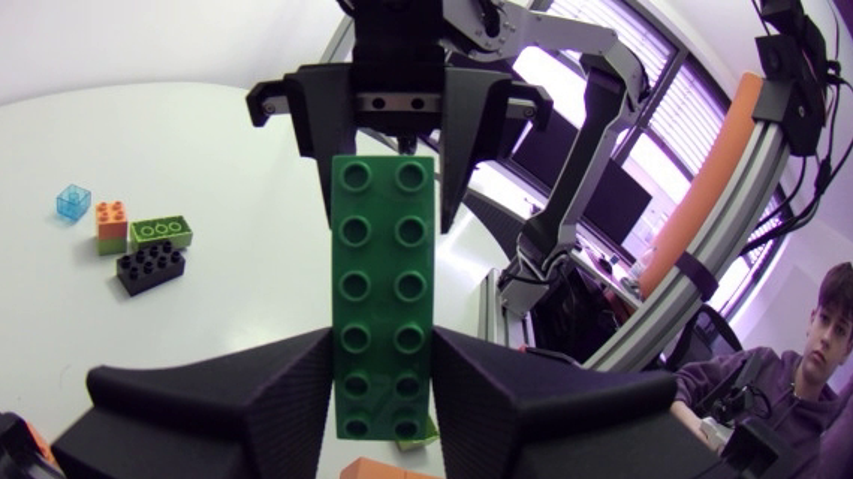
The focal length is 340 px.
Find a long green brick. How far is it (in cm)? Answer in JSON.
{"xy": [383, 186], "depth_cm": 10.5}
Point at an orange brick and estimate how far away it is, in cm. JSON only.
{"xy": [367, 472], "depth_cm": 16.6}
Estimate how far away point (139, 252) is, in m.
0.252
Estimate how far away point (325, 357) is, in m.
0.097
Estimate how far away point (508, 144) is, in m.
1.608
